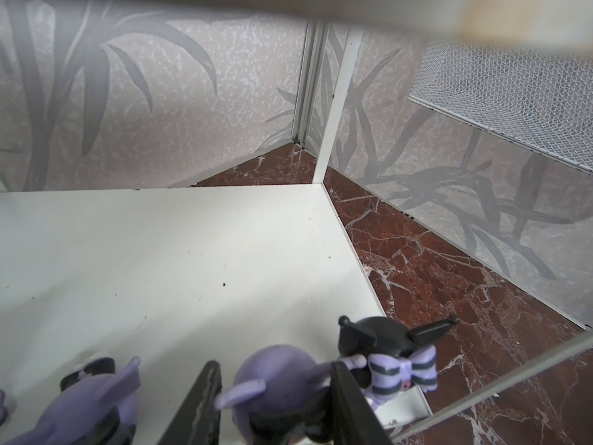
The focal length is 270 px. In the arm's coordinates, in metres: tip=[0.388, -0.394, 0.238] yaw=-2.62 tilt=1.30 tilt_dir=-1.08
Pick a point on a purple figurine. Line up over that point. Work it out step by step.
Purple figurine: at (85, 425)
Spot straight below the gripper: (275, 377)
Error right in the image: about -0.067 m
Error up in the image: about -0.009 m
Image right, in the arm's axes = (cos(yaw), sin(yaw)) = (cos(-2.62), sin(-2.62)) = (-0.867, -0.498)
Image up, in the arm's axes = (-sin(yaw), cos(yaw)) = (0.498, -0.867)
Move = error right * image right + error up * image up = -0.067 * (-0.867, -0.498) + (-0.009) * (0.498, -0.867) = (0.054, 0.041) m
New position = tip + move = (0.388, -0.394) + (0.054, 0.041) = (0.442, -0.353) m
Length of the move = sqrt(0.054^2 + 0.041^2) = 0.068 m
Lined up before moving (within 0.02 m)? 0.068 >= 0.02, so no
